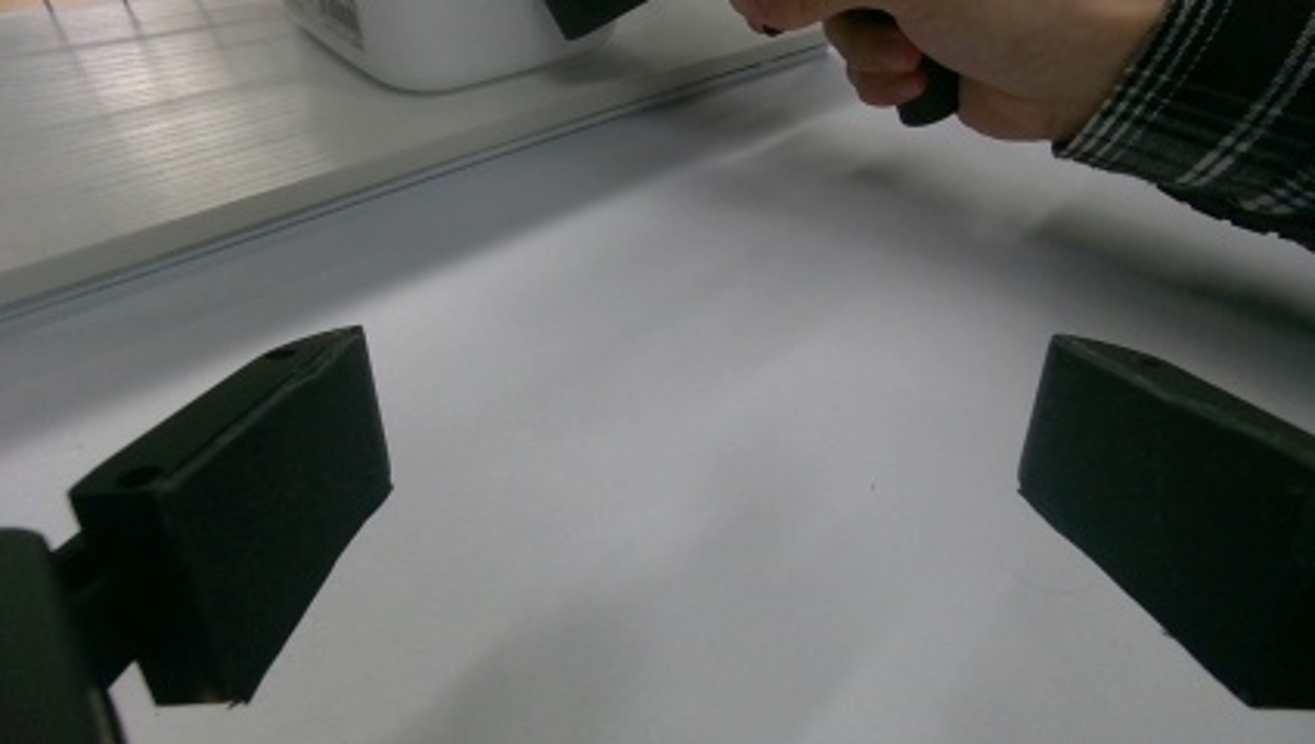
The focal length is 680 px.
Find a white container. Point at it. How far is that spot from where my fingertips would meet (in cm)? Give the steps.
Where the fingertips would meet: pixel (717, 384), depth ≈ 11.2 cm
White container: pixel (432, 44), depth ≈ 23.3 cm
Forward = object depth − fingertip depth = 23.3 − 11.2 = 12.1 cm
Right of the fingertips ≈ -8.8 cm
Down from the fingertips ≈ -11.6 cm
Distance = √(forward² + right² + down²) = √(12.1² + (-8.8)² + (-11.6)²) = 18.9 cm
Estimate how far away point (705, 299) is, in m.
0.219
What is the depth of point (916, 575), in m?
0.161
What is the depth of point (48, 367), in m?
0.167
